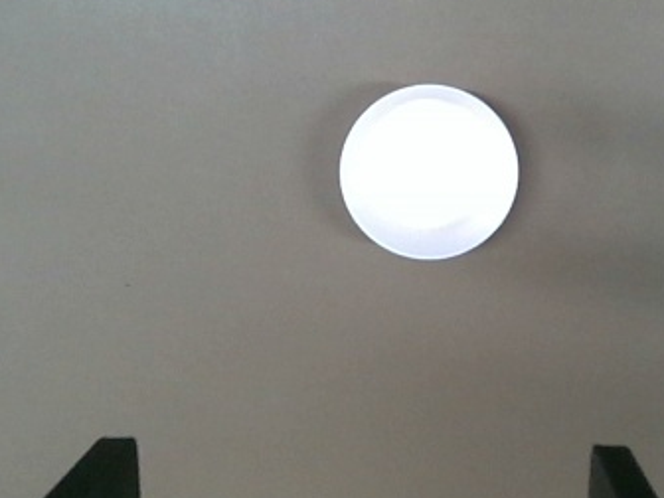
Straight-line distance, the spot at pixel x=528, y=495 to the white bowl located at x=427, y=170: 27.2 cm.
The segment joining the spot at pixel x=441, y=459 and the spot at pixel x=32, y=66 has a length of 42.8 cm.
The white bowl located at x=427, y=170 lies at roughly 54.6 cm from the camera.
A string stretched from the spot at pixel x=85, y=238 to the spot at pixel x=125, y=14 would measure 17.0 cm.
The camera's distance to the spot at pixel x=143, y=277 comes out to 60.3 cm.
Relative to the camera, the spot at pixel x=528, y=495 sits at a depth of 60.6 cm.
